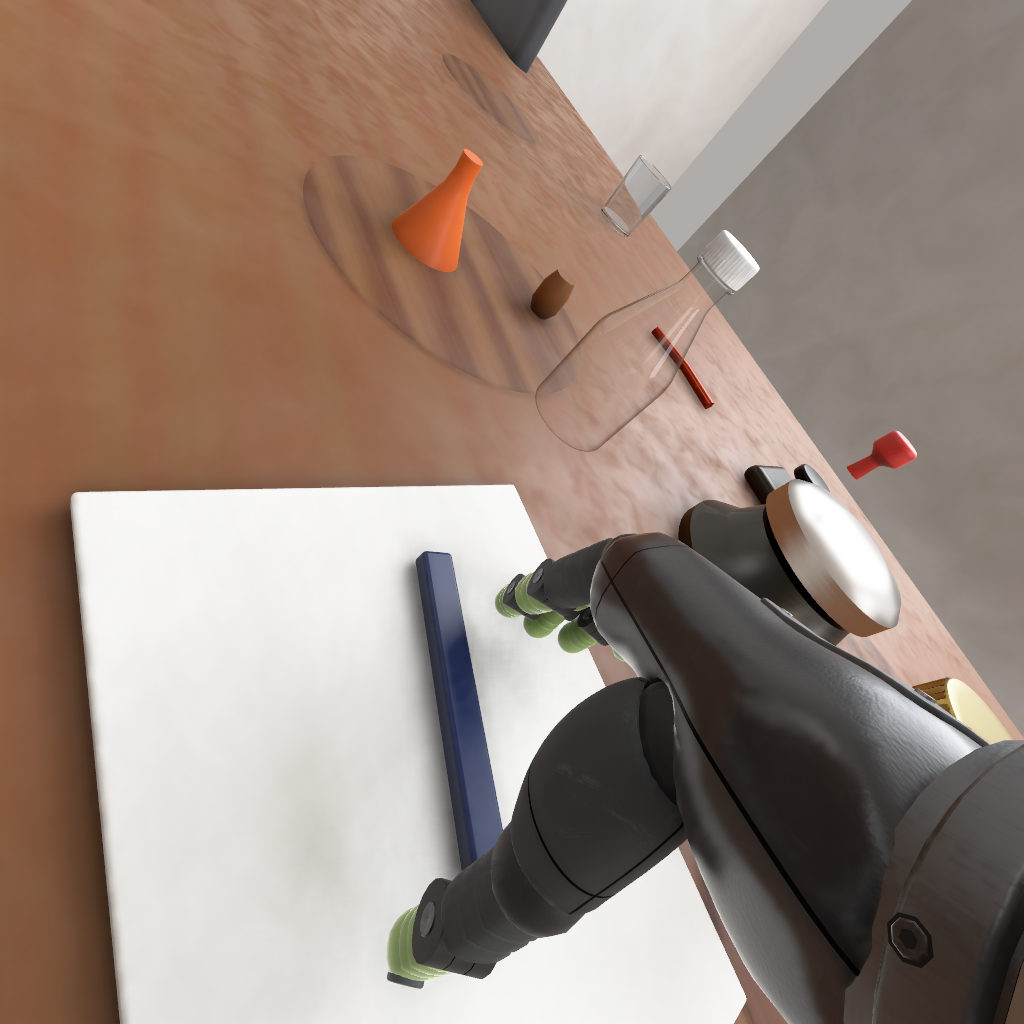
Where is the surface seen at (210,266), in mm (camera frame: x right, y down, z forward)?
(-157, -128, 261)

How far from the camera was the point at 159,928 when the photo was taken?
0.408 ft

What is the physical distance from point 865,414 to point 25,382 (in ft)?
14.645

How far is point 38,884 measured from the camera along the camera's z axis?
0.123 meters

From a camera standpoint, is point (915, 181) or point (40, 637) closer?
point (40, 637)

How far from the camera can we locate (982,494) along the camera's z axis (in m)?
3.201

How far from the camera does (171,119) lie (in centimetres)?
30.3

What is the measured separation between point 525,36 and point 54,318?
1213 mm

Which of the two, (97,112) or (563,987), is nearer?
(563,987)

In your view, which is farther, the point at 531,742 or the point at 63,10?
the point at 63,10

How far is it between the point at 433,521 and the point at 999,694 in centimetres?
444.5

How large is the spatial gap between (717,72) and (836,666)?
10.642ft

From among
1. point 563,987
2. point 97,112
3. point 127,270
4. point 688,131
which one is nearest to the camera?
point 563,987

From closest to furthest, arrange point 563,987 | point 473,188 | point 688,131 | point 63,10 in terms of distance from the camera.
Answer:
1. point 563,987
2. point 63,10
3. point 473,188
4. point 688,131

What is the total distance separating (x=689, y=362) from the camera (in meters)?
0.672

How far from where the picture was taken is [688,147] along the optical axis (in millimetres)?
2670

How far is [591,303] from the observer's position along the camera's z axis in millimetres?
567

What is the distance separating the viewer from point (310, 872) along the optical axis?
14.8cm

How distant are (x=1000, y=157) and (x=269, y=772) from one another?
4820 mm

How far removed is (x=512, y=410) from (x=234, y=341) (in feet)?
0.582

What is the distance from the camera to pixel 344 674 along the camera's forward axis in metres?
0.183

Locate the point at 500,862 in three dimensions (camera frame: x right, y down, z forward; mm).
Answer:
(-2, 75, 107)

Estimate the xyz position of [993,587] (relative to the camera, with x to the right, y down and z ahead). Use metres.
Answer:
(3.059, 0.480, 3.180)
